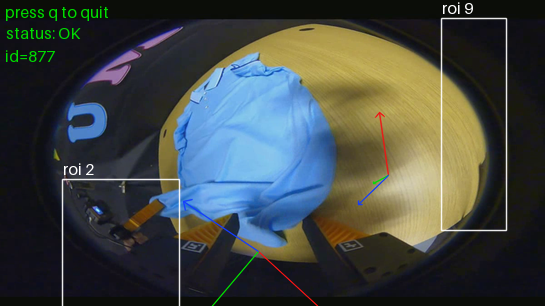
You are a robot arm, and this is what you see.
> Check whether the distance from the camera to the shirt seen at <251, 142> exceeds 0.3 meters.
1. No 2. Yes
1
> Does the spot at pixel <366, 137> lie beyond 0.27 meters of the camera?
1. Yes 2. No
2
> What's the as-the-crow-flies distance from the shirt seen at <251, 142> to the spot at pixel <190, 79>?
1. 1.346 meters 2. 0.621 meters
2
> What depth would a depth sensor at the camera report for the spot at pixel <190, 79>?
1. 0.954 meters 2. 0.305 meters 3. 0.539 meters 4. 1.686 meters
3
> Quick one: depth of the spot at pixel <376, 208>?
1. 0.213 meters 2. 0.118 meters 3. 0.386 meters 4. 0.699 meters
2
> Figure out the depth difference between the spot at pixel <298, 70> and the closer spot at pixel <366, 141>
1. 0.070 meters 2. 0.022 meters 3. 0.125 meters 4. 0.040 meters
1
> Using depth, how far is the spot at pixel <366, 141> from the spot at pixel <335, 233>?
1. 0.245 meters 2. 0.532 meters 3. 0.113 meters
3
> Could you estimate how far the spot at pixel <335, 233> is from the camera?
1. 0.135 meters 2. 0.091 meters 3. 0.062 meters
2
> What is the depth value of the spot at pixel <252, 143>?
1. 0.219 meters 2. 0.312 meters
1
